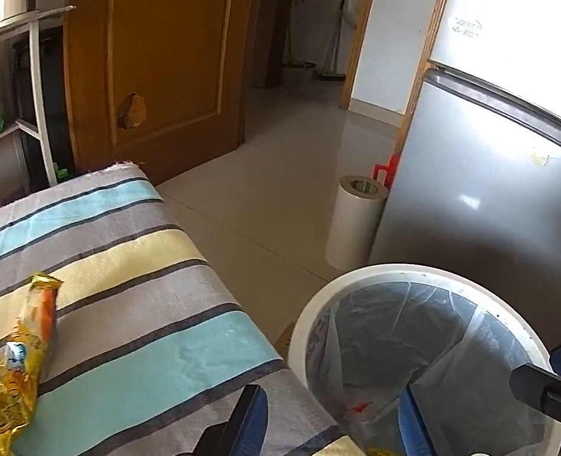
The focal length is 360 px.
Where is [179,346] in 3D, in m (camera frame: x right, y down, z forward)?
(-0.060, 0.065, 0.195)

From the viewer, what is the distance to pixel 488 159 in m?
0.52

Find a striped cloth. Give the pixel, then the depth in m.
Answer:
(134,300), 0.222 m

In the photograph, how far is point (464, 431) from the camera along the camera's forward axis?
30.0cm

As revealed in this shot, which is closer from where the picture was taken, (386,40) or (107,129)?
(107,129)

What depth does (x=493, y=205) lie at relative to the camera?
0.55m

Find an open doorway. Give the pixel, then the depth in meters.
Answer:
[334, 6], 3.101 meters

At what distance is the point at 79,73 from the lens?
0.90 meters

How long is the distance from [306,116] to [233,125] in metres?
0.78

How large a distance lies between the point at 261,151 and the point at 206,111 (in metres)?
0.38

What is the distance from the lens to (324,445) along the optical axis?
15.1 cm

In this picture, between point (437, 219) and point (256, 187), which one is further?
point (256, 187)

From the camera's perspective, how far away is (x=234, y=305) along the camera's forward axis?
0.23 metres

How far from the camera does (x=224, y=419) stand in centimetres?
16.0

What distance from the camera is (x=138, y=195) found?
330 millimetres

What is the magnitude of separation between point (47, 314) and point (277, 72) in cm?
295.9

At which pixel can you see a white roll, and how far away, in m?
[355, 223], 0.930 m

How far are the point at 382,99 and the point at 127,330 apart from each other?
7.970 ft

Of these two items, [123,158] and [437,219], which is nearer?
[437,219]

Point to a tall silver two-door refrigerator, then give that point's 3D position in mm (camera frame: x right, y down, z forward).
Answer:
(546, 123), at (398, -187, 437)

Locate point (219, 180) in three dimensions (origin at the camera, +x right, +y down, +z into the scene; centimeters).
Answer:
(-24.1, -18.9, 141.1)
